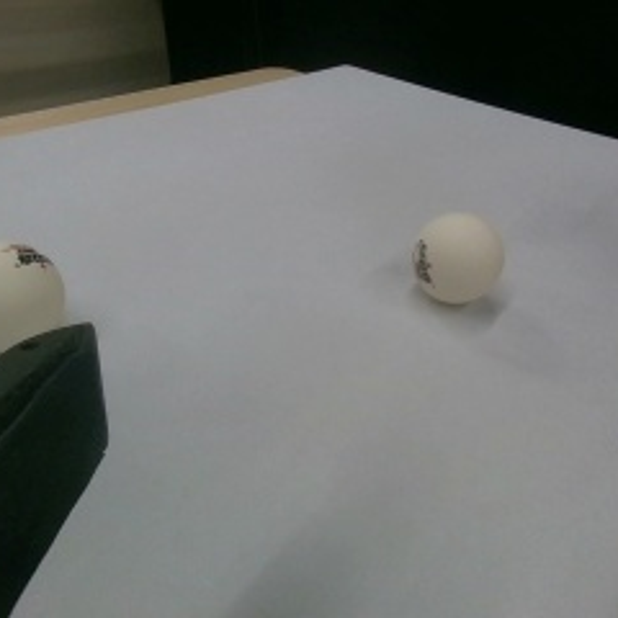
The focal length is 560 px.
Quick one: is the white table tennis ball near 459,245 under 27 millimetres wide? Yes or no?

No.

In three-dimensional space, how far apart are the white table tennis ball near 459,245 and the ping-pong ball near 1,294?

Around 173 millimetres.

